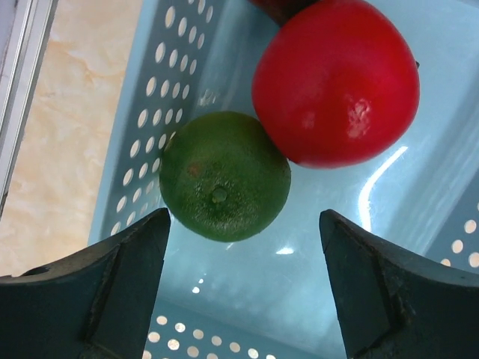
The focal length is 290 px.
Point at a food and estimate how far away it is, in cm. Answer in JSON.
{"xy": [225, 176], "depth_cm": 14.9}
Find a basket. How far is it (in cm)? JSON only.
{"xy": [251, 298], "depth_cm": 23.1}
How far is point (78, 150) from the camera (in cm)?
21.3
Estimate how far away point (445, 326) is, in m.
0.06
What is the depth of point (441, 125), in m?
0.18
